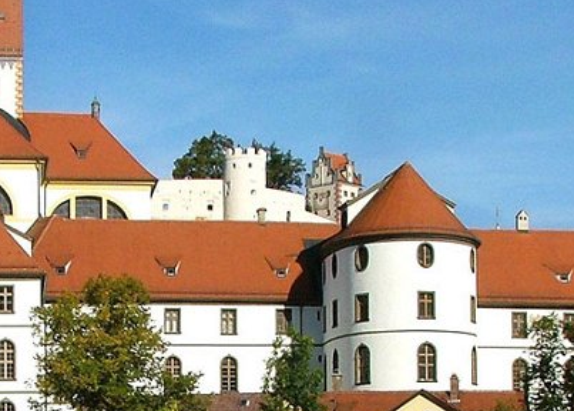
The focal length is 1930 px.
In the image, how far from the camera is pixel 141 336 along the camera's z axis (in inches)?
2629

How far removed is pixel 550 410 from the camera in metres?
68.2

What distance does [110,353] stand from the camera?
6614 cm

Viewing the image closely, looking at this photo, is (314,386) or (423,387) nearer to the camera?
(314,386)

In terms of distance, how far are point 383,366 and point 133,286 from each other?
47.1 feet

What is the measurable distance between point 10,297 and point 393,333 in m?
15.7

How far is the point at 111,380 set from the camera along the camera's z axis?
6536 centimetres

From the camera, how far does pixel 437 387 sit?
7858 cm

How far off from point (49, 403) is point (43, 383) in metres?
8.59

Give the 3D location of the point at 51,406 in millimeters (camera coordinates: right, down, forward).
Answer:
(-9310, 7926, 76530)

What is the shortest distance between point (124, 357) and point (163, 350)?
360 centimetres

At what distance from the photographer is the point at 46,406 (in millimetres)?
72287

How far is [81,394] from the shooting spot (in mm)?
65419

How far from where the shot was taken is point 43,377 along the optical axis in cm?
6626

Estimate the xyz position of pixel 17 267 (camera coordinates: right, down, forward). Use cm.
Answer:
(-1097, 253, 7889)

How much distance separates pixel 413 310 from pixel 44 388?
19.5 metres

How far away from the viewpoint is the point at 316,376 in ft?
220

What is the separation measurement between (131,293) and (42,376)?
4.39m

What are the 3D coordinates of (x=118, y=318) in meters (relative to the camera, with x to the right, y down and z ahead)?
(-5.85, 3.94, 67.35)
